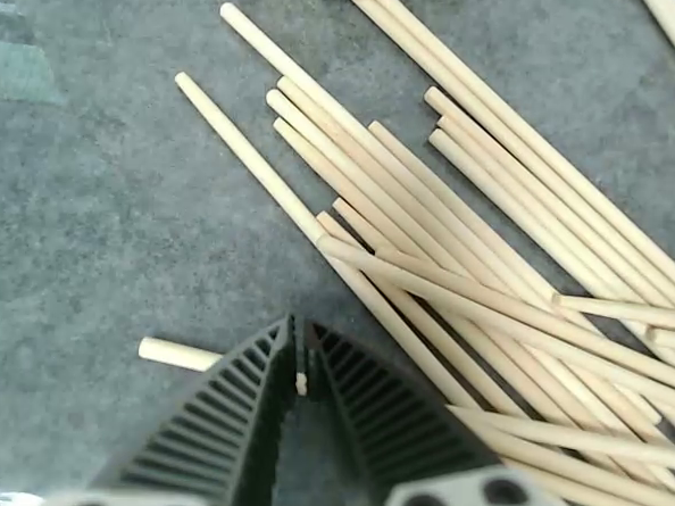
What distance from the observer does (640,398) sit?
0.164m

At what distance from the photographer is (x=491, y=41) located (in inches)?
7.54

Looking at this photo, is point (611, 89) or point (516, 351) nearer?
point (516, 351)

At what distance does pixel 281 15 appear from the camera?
17.8cm

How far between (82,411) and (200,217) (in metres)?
0.062

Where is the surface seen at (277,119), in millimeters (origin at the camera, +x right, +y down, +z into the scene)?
(-19, -43, 165)

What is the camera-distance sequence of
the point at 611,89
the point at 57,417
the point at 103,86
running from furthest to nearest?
the point at 611,89
the point at 103,86
the point at 57,417

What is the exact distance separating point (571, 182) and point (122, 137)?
148 mm

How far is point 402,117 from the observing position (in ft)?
0.581

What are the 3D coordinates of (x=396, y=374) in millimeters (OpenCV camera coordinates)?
(12, 25, 104)

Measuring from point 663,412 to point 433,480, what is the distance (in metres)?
0.130

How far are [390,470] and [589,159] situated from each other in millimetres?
153

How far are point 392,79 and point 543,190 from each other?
65 millimetres

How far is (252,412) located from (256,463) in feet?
0.033

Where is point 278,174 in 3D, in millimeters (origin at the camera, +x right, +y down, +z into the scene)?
(-19, -25, 164)

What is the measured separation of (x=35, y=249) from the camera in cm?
14.5

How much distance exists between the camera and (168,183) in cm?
15.7

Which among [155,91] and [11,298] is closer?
[11,298]

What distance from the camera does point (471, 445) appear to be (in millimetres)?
83

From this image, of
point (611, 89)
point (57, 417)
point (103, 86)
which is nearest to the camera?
point (57, 417)

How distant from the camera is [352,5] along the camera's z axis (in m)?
0.184

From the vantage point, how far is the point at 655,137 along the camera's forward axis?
0.195 metres
